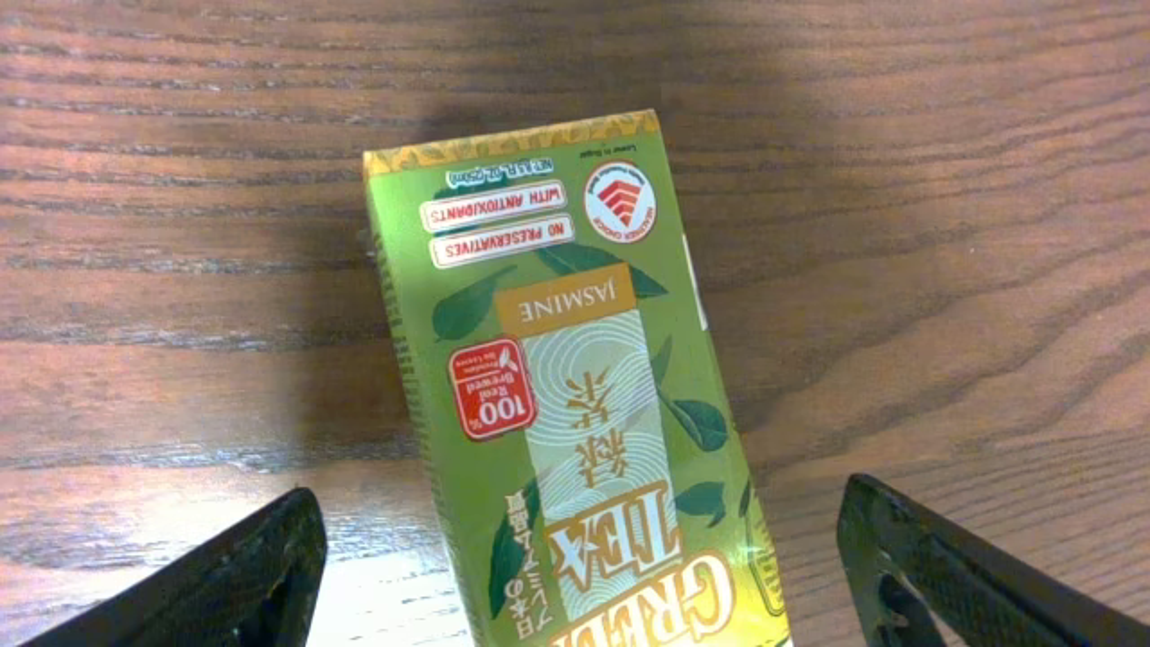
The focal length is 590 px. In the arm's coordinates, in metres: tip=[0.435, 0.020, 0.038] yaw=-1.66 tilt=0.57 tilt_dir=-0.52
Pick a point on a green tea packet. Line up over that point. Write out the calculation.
Green tea packet: pixel (613, 550)
Spot straight below the gripper: (562, 528)
Offset right in the image ≈ 0.009 m
Offset up in the image ≈ -0.004 m
Image right, in the arm's axes = (cos(yaw), sin(yaw)) = (cos(-1.66), sin(-1.66)) = (-0.089, -0.996)
Image up, in the arm's axes = (-sin(yaw), cos(yaw)) = (0.996, -0.089)
Move = offset right × image right + offset up × image up = 0.009 × (-0.089, -0.996) + (-0.004) × (0.996, -0.089) = (-0.005, -0.009) m
Target = tip + move = (0.435, 0.020) + (-0.005, -0.009) = (0.430, 0.011) m
Length of the move = √((-0.005)² + (-0.009)²) = 0.010 m
Lined up already (within 0.02 m)? 0.010 < 0.02, so yes
